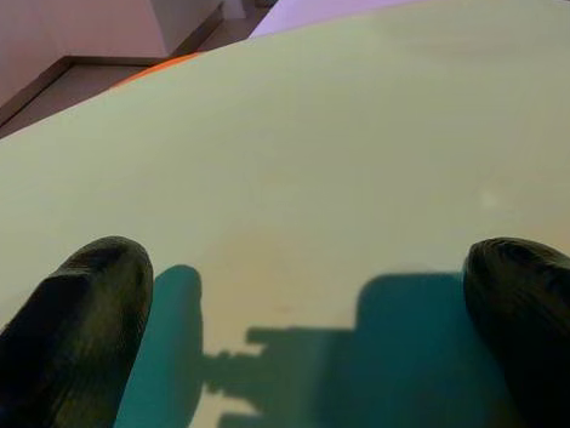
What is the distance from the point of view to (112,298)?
0.080 meters

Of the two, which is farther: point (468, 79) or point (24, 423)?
point (468, 79)

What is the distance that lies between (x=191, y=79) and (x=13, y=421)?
129 mm

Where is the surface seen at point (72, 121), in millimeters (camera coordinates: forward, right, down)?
(163, -73, -31)

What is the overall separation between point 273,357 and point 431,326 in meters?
0.034

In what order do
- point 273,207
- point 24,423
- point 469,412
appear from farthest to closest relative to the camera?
point 273,207
point 469,412
point 24,423

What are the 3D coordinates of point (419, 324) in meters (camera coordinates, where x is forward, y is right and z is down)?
(0.106, 0.029, 0.024)

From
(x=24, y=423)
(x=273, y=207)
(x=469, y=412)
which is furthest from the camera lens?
(x=273, y=207)

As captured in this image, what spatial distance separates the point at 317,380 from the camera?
0.329 feet

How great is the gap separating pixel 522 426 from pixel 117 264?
0.078 metres

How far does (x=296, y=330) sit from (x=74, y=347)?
53mm

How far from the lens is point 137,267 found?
93mm

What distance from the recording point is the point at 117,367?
80 mm

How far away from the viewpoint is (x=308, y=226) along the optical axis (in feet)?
0.412

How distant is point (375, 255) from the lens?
118 millimetres

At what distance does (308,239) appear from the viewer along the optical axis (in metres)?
0.123

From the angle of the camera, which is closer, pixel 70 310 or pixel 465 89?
pixel 70 310

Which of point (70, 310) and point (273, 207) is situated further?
point (273, 207)

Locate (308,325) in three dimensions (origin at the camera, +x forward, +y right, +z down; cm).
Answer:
(10.8, 0.5, 2.5)

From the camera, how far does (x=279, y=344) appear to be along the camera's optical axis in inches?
4.15

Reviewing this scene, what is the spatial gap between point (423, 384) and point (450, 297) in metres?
0.022

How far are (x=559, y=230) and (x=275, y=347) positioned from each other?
0.069 meters

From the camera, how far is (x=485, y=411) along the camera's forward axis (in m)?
0.089
